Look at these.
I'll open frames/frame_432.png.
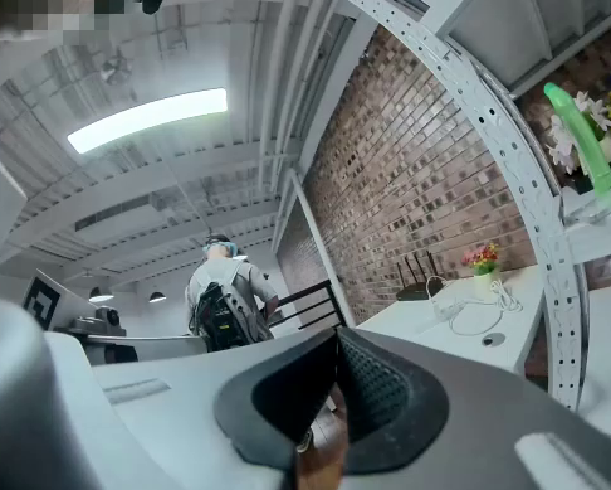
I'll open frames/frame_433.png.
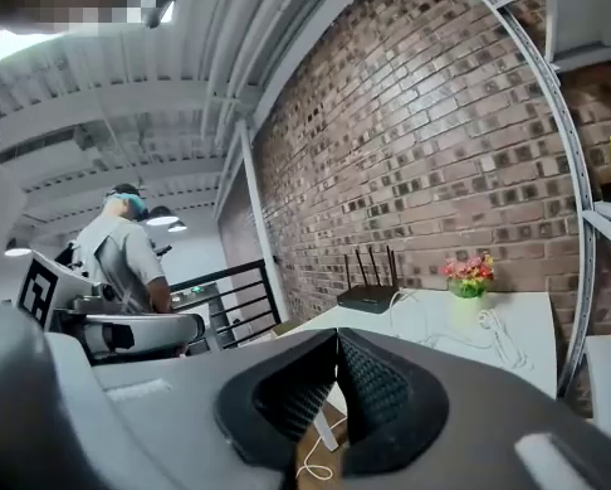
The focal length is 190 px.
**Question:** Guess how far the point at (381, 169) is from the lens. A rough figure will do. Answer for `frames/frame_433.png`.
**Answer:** About 76 centimetres.

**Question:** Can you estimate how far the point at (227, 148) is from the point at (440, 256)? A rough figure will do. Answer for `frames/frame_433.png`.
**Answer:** About 295 centimetres.

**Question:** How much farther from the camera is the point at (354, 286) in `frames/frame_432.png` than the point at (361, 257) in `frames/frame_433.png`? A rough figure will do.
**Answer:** 107 centimetres.

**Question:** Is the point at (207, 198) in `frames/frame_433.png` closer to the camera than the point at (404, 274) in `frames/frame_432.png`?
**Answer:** Nope.

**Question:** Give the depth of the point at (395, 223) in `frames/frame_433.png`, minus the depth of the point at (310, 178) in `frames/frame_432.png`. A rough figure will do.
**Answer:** -152 centimetres.

